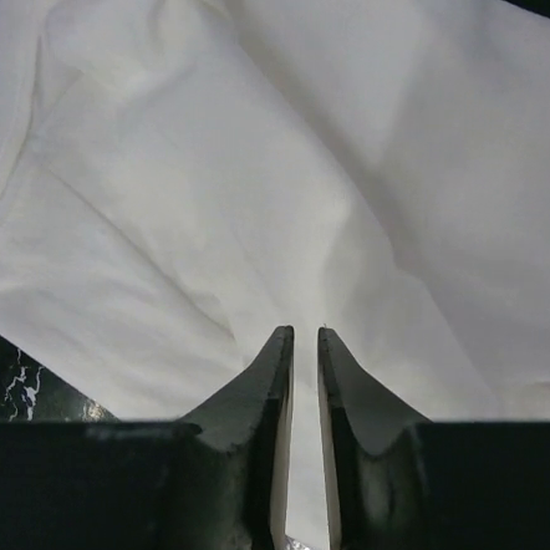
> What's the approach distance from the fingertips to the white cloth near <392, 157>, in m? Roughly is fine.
about 0.06 metres
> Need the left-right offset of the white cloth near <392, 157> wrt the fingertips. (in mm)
right: 30 millimetres
